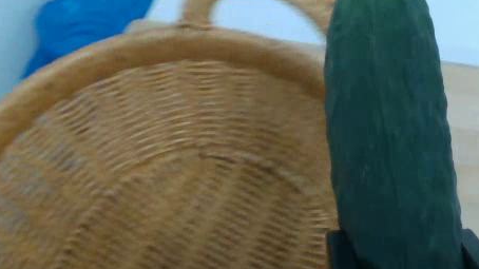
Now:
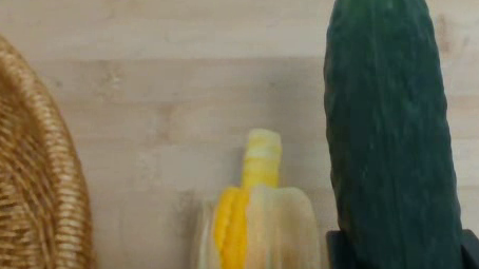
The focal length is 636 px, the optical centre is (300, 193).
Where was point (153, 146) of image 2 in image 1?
hidden
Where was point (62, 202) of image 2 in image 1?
hidden
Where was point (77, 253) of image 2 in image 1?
out of view
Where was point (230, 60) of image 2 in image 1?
out of view
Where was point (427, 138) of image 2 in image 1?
moved
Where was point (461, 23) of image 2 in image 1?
out of view
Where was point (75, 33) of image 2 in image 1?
hidden
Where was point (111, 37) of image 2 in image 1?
hidden
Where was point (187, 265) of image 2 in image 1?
out of view
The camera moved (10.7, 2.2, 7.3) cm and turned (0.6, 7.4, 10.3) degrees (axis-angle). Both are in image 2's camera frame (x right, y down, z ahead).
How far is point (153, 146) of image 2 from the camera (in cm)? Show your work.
Same point in image 1: hidden, so can't triangulate
Estimated depth ≈ 31.8 cm
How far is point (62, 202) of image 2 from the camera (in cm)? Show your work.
Same point in image 1: hidden, so can't triangulate
Estimated depth ≈ 22.9 cm
